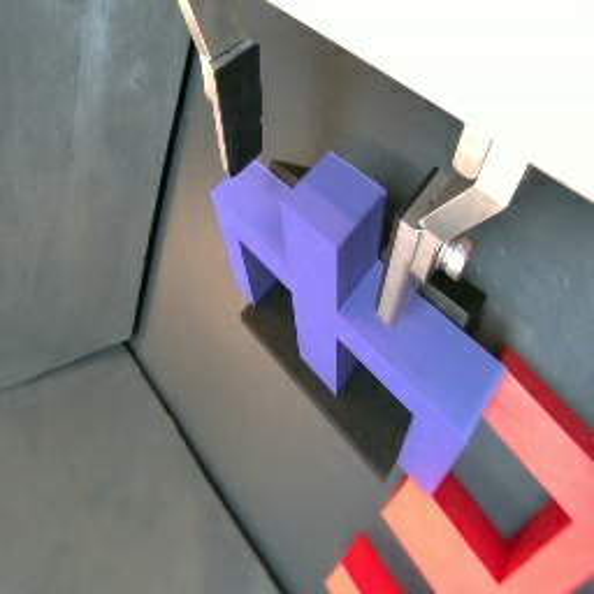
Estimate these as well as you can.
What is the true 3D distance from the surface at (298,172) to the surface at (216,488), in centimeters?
Close to 24.2 cm.
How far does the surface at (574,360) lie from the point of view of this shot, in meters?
I'd say 0.170 m.
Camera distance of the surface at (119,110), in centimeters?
Depth: 31.1 cm.
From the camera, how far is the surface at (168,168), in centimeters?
Somewhere near 34.1 cm.
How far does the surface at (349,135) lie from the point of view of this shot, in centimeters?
Looks like 22.9 cm.
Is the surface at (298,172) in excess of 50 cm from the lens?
No.
